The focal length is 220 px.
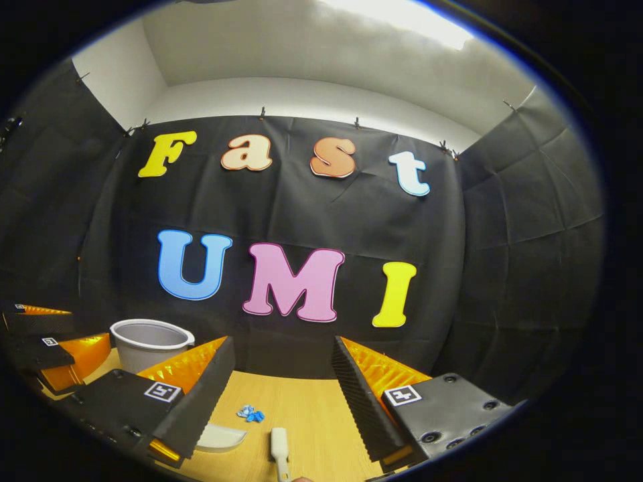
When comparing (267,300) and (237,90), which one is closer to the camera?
(267,300)

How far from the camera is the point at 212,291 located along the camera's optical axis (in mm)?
678

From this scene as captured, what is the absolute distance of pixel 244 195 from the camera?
774 millimetres

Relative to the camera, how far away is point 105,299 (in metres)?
0.562

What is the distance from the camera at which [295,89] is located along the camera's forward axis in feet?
4.489

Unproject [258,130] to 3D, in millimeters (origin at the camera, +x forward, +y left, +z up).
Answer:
(869, 275, 610)

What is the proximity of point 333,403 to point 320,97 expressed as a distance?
2149 millimetres

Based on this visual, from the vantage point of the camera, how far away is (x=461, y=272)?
2.796 feet

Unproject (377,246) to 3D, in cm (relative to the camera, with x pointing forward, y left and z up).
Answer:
(80.7, -21.7, -2.4)

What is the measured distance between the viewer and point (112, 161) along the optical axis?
2.043ft

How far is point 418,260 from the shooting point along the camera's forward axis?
32.65 inches

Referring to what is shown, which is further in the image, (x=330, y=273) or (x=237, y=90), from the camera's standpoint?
(x=237, y=90)

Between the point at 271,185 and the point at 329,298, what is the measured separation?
534 millimetres

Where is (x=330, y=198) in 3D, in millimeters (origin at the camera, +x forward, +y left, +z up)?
(820, -39, 187)

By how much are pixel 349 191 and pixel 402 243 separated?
0.319 m

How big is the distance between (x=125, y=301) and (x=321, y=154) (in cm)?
114.6

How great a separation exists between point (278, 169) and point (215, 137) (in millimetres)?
392

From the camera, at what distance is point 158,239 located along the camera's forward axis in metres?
0.666

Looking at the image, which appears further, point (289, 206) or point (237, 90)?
point (237, 90)

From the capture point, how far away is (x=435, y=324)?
785 millimetres

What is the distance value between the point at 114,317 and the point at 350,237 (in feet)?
3.732
